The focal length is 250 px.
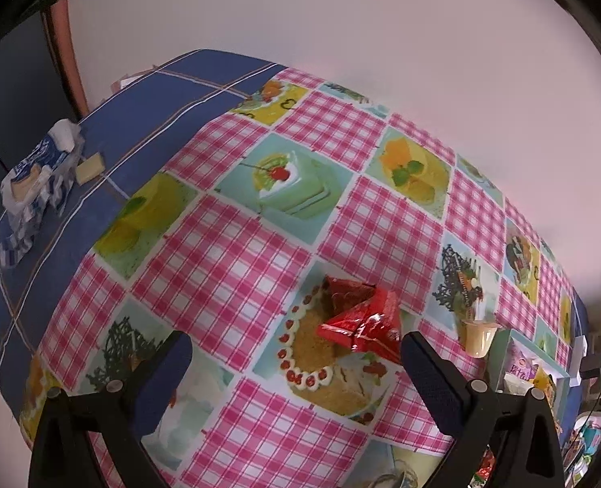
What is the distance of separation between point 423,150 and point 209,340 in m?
0.36

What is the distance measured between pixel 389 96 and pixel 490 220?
25.0cm

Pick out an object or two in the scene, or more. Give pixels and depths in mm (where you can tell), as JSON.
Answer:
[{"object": "crinkly red packet", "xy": [360, 320], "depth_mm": 156}, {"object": "blue-and-white pack", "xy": [37, 174]}]

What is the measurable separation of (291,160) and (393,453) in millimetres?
320

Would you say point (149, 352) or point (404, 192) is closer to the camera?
point (149, 352)

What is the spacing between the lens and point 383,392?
179mm

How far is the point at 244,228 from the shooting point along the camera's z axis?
0.728ft

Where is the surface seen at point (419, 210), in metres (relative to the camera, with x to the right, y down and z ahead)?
(0.142, -0.042, 0.272)

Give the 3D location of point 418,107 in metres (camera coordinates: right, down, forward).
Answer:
(0.189, -0.222, 0.322)

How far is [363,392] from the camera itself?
17.8 centimetres

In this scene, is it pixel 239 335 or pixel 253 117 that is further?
pixel 253 117

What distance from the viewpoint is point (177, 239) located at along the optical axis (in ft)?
0.68

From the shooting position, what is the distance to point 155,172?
23.3 centimetres

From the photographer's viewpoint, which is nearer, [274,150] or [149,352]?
[149,352]

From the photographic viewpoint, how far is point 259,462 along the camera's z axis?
137mm

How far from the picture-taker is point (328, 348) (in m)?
0.19

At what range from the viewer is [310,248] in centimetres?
22.7

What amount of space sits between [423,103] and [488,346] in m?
0.35
